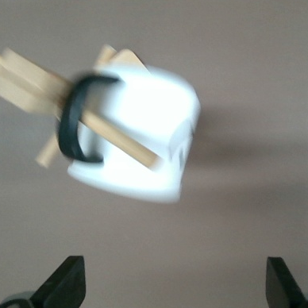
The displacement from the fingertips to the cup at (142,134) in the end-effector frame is 0.028 metres to the left, 0.073 metres up and 0.063 metres forward.
